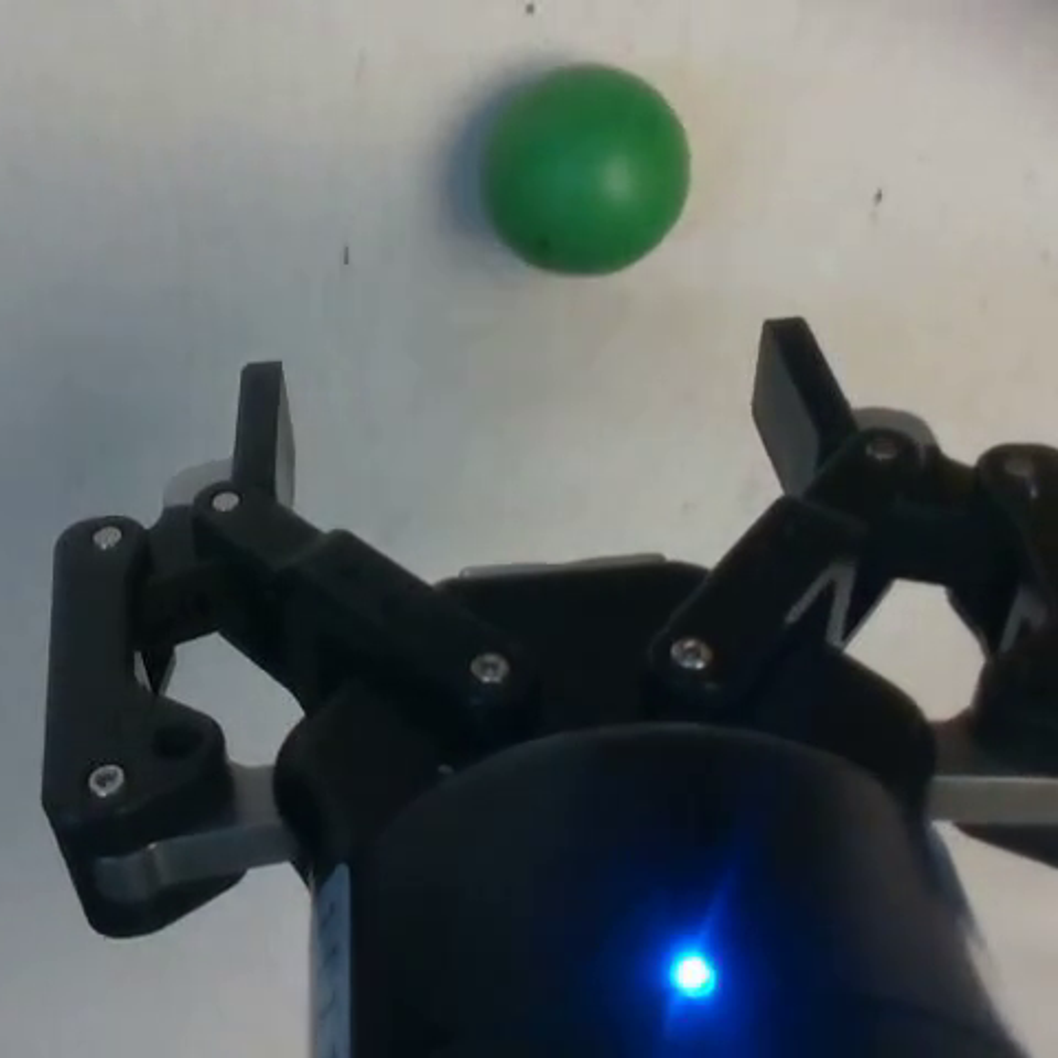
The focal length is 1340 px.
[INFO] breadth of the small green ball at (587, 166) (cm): 4.3
